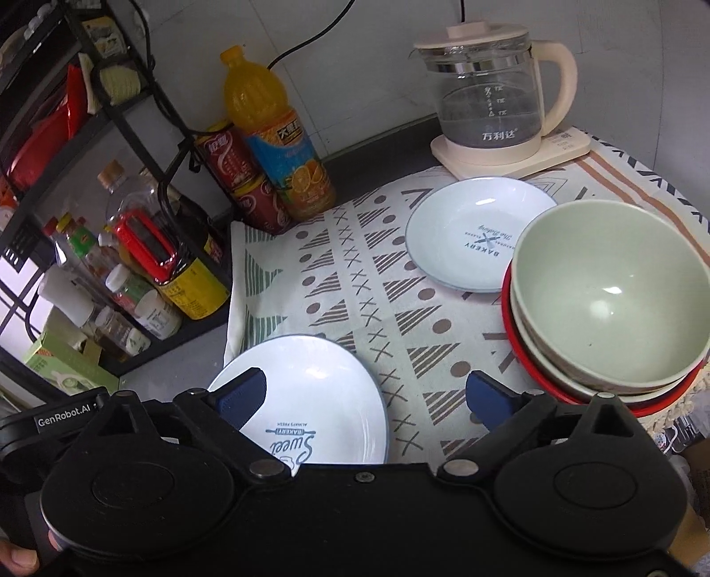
1. Depth reading at the pale green bowl at (608, 289), in inches? No need to be exact.
8
2. depth of the orange drink bottle at (275, 132)
In inches, please. No need to be exact.
15
3. I want to know how far the spot at pixel (135, 357) is from the camera. In inches, please. No need to be exact.
16
4. Looking at this photo, what's the depth of the spot at pixel (500, 354), in inches? No need to be exact.
10
5. From this vantage point, how far off is the spot at pixel (337, 449), in inches? No need to be exact.
10
